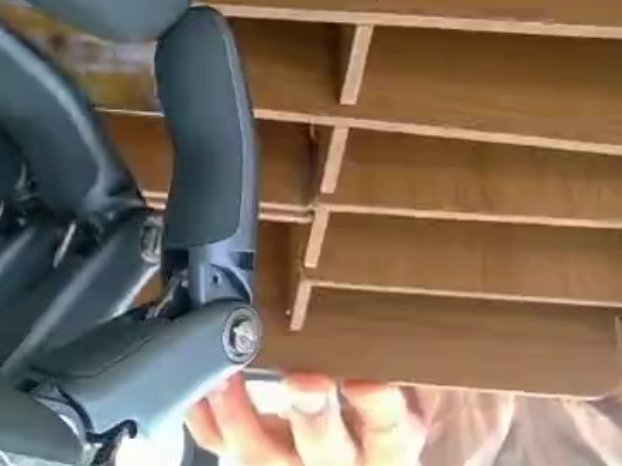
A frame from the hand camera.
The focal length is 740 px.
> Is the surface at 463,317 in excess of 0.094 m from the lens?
Yes.
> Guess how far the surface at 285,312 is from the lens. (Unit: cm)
Roughly 22.4 cm from the viewpoint.
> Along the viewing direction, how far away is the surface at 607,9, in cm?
The surface at 607,9 sits about 15.8 cm away.
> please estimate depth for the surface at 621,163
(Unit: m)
0.198 m.
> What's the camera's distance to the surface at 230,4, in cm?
14.2 cm, roughly.
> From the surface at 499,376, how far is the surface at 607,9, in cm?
Just about 11.3 cm.
